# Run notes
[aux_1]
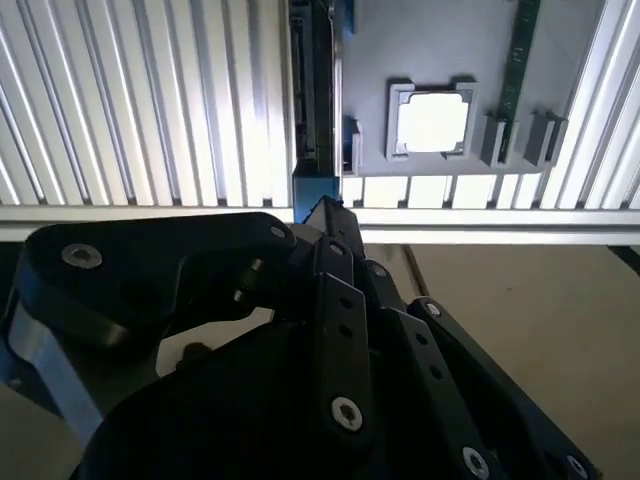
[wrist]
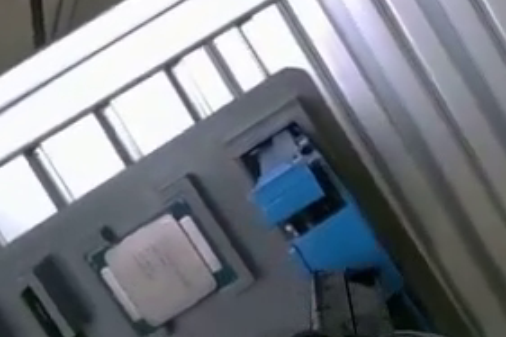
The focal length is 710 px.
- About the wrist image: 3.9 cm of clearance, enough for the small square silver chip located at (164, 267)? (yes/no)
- No.
